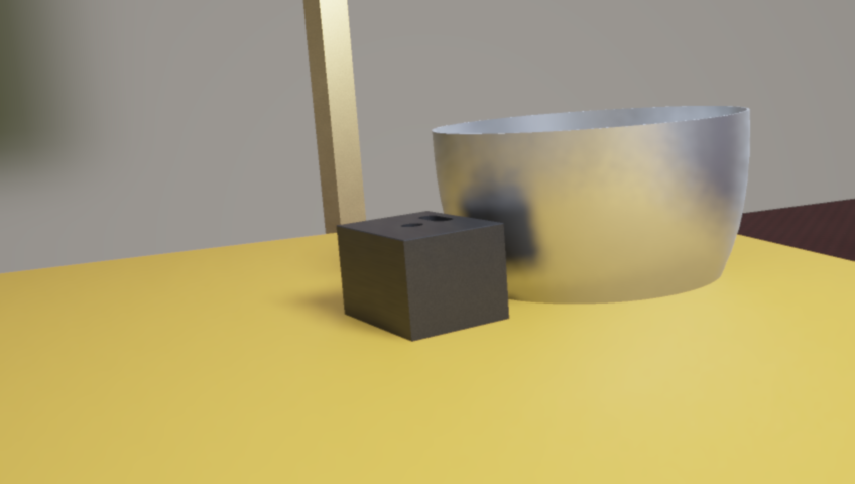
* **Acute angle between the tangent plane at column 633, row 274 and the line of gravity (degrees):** 18
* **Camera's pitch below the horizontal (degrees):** 10
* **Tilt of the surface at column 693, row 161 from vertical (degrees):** 2
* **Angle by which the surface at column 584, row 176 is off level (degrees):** 88
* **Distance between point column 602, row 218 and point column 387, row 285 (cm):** 14.6
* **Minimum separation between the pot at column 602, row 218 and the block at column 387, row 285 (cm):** 1.0
